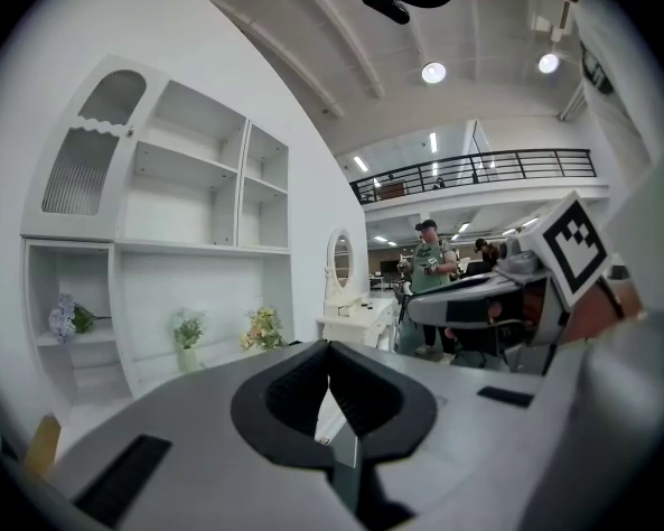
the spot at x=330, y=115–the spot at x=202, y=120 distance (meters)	5.53
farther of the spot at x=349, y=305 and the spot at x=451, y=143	spot at x=451, y=143
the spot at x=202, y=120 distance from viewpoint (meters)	0.51
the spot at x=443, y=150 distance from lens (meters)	4.25
